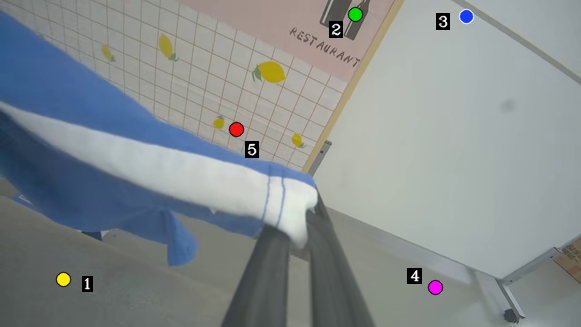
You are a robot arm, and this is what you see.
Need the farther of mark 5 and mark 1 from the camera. mark 5
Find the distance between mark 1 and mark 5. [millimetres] 478
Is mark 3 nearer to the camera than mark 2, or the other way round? mark 2
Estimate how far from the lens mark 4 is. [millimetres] 956
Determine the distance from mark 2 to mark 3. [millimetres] 328
